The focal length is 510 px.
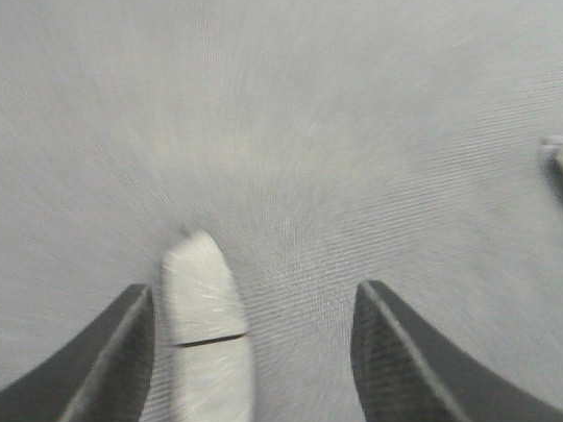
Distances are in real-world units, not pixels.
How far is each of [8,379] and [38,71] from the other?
16.0 cm

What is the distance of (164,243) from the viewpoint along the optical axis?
0.858 ft

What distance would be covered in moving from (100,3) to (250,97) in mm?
107

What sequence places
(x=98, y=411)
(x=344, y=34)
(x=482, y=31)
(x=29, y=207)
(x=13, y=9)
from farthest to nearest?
(x=482, y=31) → (x=344, y=34) → (x=13, y=9) → (x=29, y=207) → (x=98, y=411)

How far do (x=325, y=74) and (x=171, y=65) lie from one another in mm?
100

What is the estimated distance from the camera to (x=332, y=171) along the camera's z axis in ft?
1.005

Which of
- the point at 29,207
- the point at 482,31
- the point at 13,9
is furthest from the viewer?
the point at 482,31

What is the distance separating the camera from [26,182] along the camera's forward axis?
25.3 cm

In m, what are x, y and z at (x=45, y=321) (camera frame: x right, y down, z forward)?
(-0.107, 0.050, 0.233)

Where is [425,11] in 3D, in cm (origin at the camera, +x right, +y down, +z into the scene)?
(10.7, -14.8, 38.3)

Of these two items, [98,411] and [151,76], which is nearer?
[98,411]

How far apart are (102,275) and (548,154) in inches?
11.77

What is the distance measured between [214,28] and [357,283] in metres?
0.180

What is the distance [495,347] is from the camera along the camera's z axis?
0.967ft

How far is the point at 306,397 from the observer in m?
0.256

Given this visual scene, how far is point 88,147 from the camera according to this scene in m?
0.268

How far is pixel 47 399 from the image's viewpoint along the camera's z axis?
0.240ft

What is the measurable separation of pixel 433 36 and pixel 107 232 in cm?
26.8

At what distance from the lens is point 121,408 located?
3.62 inches

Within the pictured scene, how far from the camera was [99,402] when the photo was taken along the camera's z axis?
0.080m

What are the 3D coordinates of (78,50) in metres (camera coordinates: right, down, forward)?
(-0.116, -0.092, 0.288)

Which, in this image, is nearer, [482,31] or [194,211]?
[194,211]

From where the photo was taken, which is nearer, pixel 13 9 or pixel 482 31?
pixel 13 9
